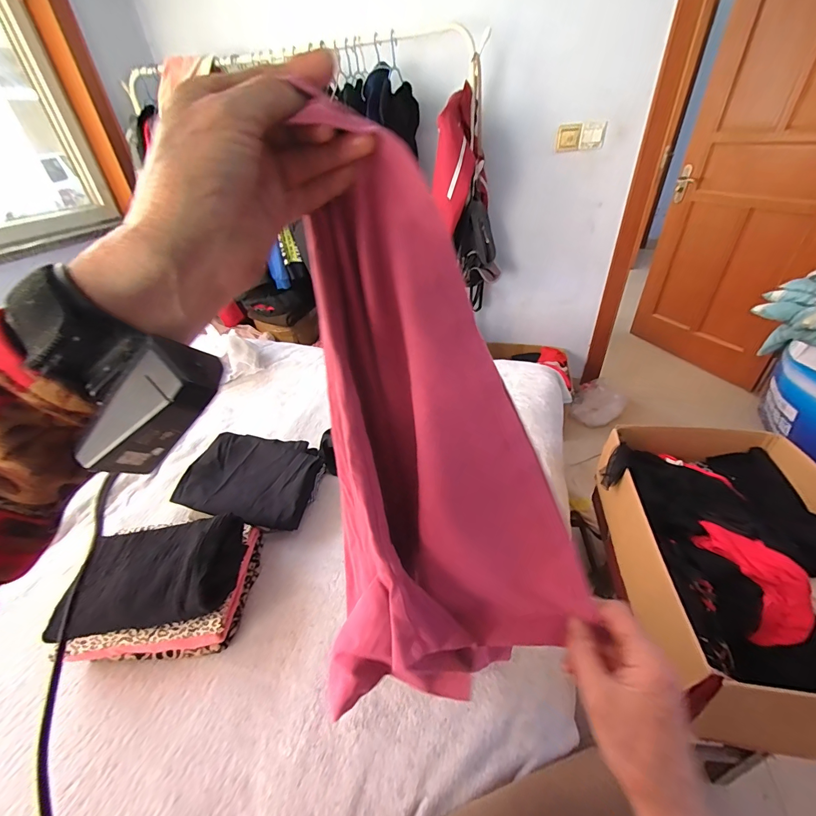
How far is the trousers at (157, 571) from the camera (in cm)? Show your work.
Edge pixels: (68, 639), (241, 521)
True size ≈ 33.9 cm
Size in pixels = sqrt((241 - 68)^2 + (639 - 521)^2) = 209 px
Focal length ≈ 370 px
Depth = focal length * true size / size in pixels = 370 * 33.9 / 209 = 60.0 cm
